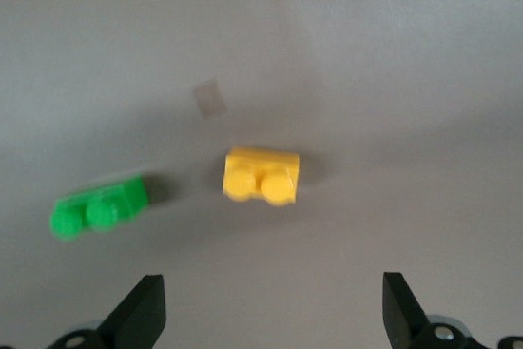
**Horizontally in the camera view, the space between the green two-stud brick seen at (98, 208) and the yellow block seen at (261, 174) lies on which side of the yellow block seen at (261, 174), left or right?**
left

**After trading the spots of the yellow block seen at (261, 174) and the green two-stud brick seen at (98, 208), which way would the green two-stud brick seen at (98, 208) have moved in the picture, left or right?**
right

